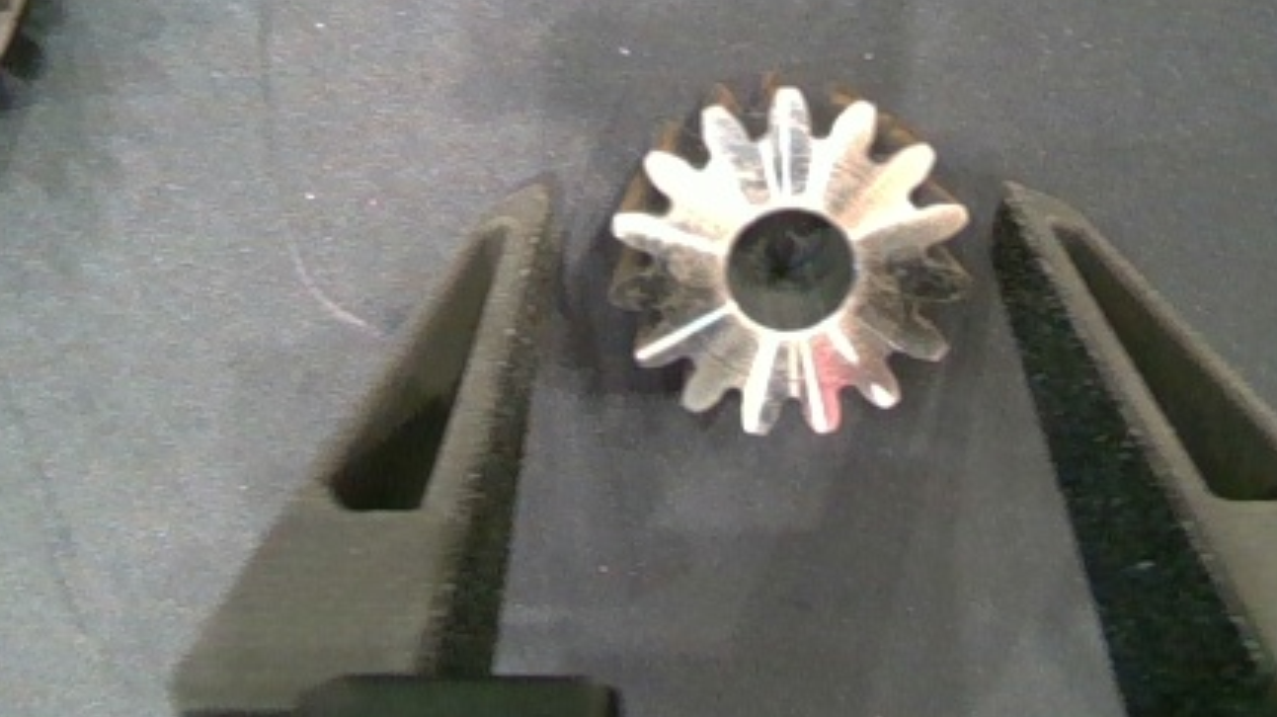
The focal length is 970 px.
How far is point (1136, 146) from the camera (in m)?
0.131
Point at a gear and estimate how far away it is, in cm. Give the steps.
Position in the image: (792, 241)
Edges: (789, 87), (789, 398)
Size in pixels = 398 - 87 = 311 px
Actual size ~ 3.6 cm
Depth = focal length * actual size / size in pixels = 970 * 3.6 / 311 = 11.2 cm
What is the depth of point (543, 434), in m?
0.146
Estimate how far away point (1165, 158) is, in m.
0.131
